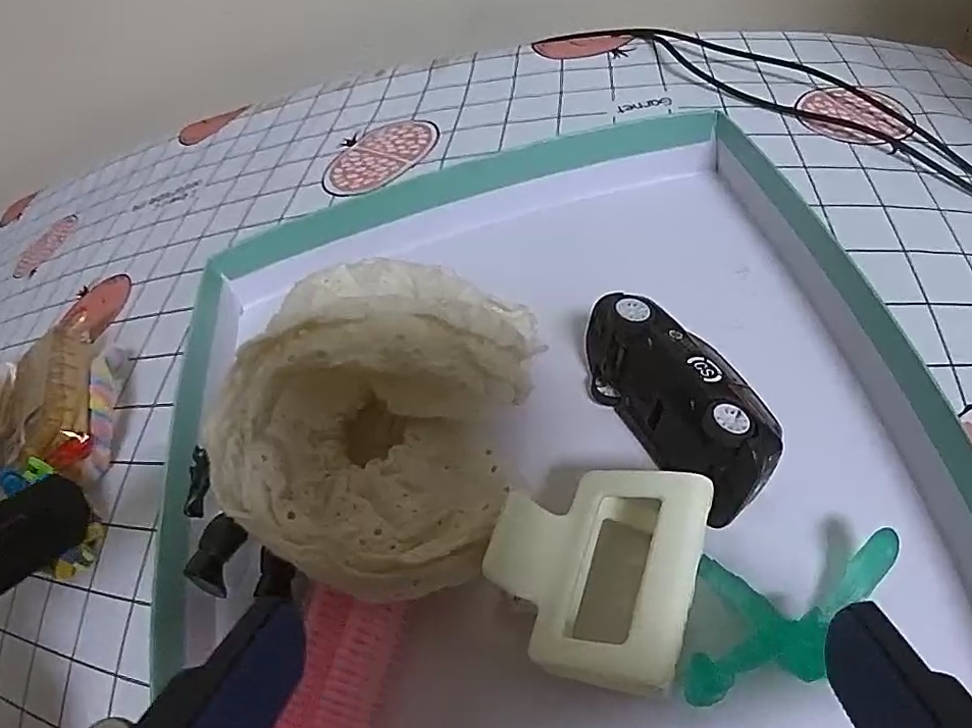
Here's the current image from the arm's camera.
- the black toy car vs the teal clip, which is further away
- the black toy car
- The black toy car @ <670, 386> from the teal clip @ <795, 644>, distance? A rough figure will do.
- 3 inches
